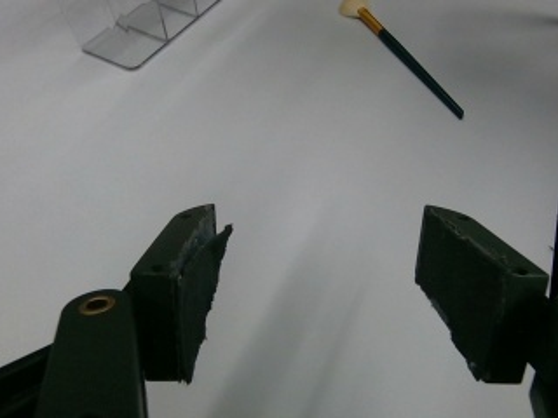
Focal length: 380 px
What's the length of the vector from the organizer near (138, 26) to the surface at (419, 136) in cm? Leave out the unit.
24.1
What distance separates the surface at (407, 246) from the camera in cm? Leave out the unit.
21.6
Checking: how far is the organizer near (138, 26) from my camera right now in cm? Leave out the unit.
31.1
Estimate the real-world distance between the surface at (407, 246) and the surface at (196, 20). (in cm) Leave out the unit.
26.4
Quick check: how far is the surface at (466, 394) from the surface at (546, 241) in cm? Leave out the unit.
10.6
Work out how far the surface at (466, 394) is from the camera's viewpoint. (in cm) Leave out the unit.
17.5
